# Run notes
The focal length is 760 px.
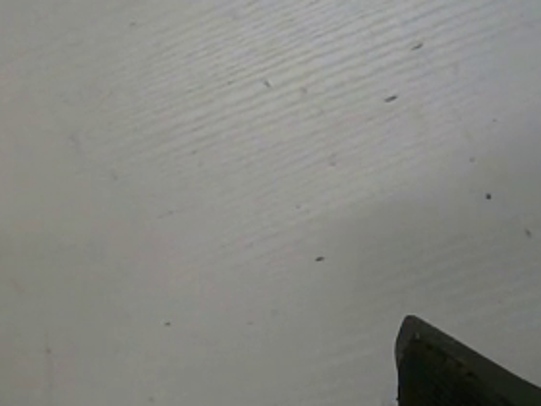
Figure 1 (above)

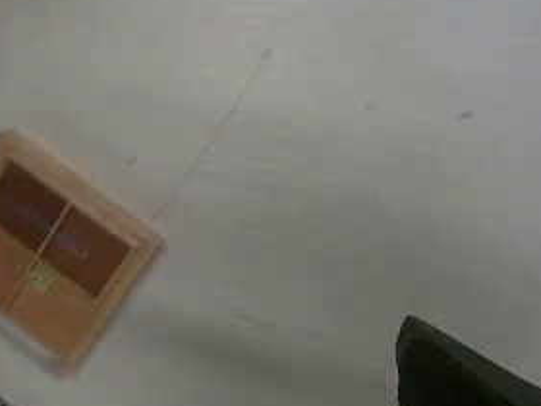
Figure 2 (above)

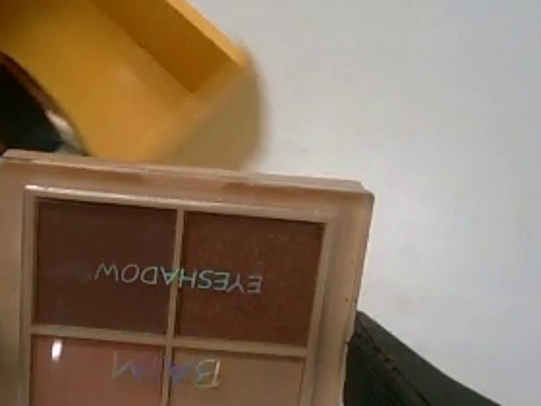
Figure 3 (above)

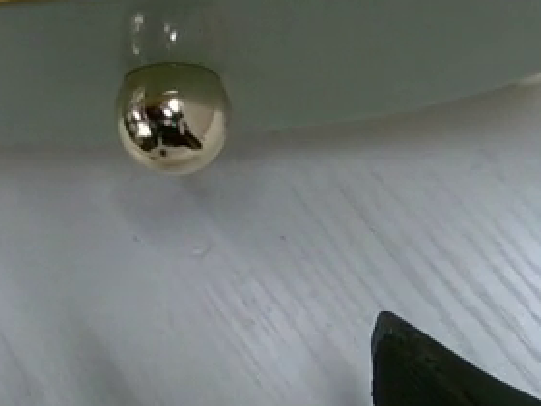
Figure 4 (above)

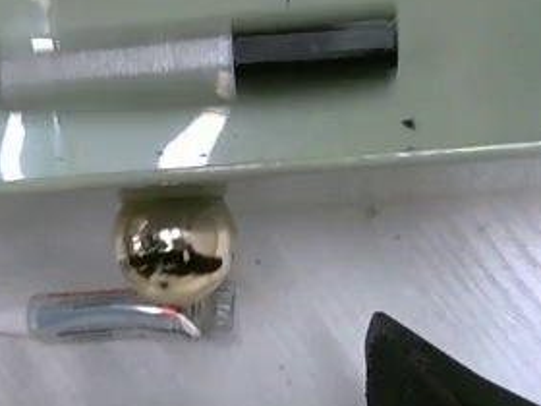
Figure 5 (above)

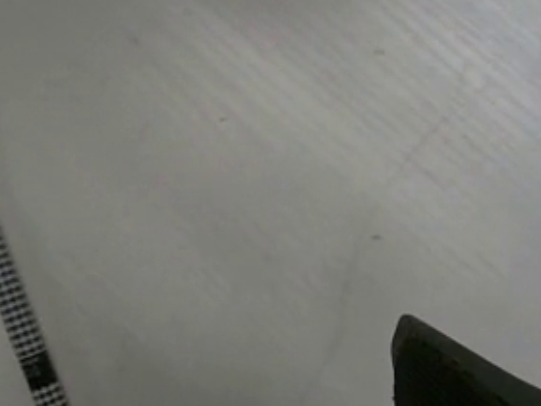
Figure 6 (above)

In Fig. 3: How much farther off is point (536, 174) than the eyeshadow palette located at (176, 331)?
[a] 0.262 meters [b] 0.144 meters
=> [a] 0.262 meters
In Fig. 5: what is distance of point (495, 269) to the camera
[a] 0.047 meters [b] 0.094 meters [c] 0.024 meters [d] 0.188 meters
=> [d] 0.188 meters
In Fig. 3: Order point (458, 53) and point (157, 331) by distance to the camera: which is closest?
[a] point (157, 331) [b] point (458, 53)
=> [a] point (157, 331)
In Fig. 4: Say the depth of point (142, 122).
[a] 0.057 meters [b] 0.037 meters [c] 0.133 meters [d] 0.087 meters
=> [c] 0.133 meters
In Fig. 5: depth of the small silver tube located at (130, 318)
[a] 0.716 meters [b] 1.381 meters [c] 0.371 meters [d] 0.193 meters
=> [d] 0.193 meters
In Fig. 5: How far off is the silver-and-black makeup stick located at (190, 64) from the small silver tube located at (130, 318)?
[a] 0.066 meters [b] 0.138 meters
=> [a] 0.066 meters
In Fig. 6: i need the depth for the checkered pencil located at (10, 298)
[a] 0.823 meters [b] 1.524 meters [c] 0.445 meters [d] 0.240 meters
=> [d] 0.240 meters
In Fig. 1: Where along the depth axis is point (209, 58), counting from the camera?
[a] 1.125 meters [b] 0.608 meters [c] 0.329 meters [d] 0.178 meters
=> [c] 0.329 meters
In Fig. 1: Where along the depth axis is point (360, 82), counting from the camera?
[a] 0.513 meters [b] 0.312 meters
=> [b] 0.312 meters
